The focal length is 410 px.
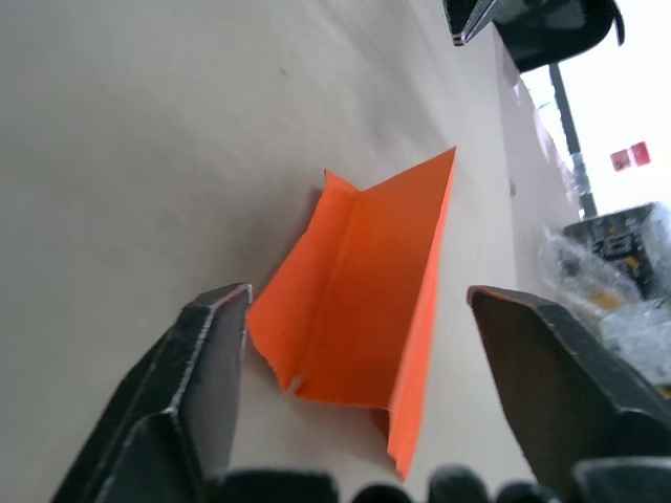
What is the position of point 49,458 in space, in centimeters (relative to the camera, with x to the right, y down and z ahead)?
(-5.4, 4.0, 7.7)

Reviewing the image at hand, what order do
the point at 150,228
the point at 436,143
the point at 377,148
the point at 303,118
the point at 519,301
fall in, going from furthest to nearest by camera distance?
the point at 436,143 → the point at 377,148 → the point at 303,118 → the point at 150,228 → the point at 519,301

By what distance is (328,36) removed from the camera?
0.711ft

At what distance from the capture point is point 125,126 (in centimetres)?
11.2

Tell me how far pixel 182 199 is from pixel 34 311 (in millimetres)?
48

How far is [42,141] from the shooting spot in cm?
9.4

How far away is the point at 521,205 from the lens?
424 mm

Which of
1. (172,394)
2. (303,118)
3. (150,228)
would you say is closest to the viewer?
(172,394)

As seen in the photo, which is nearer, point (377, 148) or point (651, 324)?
point (377, 148)

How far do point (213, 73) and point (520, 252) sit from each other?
1.038 ft

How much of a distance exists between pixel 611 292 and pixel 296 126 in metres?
0.398

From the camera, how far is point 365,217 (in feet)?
0.590

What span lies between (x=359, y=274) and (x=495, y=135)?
0.332m

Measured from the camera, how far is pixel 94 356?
87 mm

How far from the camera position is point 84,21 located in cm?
11.1

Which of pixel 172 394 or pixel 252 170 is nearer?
pixel 172 394

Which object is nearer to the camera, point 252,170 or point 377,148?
point 252,170

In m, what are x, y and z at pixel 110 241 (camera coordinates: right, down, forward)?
(-0.055, -0.002, 0.099)

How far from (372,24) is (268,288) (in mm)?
210

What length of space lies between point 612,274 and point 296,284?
42.1 cm

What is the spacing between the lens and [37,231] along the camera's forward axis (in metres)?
0.088

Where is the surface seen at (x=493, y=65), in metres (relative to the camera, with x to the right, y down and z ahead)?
(0.205, -0.242, 0.538)

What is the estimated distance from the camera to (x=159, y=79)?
4.92 inches
